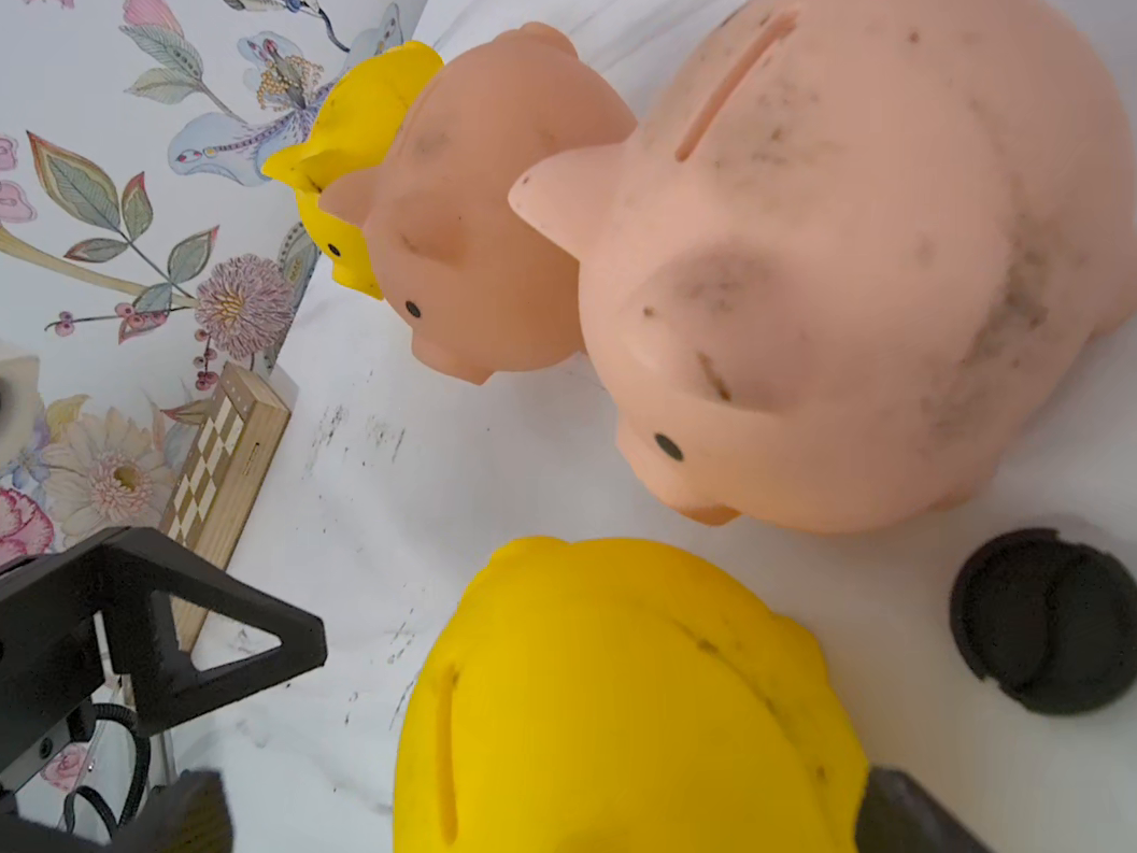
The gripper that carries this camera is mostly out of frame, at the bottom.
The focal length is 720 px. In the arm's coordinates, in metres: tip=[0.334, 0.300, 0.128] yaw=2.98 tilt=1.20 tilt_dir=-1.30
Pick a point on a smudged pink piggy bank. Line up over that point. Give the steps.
Smudged pink piggy bank: at (857, 244)
Going straight down, the gripper lands at: (679, 832)
Offset right in the picture: about 0.050 m
Offset up in the picture: about 0.076 m
Picture right, in the arm's axes = (cos(yaw), sin(yaw)) = (cos(2.98), sin(2.98)) = (-0.987, 0.161)
Picture up, in the arm's axes = (-sin(yaw), cos(yaw)) = (-0.161, -0.987)
Move = offset right * picture right + offset up * picture up = 0.050 * (-0.987, 0.161) + 0.076 * (-0.161, -0.987) = (-0.062, -0.067) m
Goal = tip + move = (0.334, 0.300) + (-0.062, -0.067) = (0.272, 0.233) m
Length of the move = sqrt((-0.062)^2 + (-0.067)^2) = 0.091 m
Lined up already (within 0.02 m)? 0.091 >= 0.02, so no
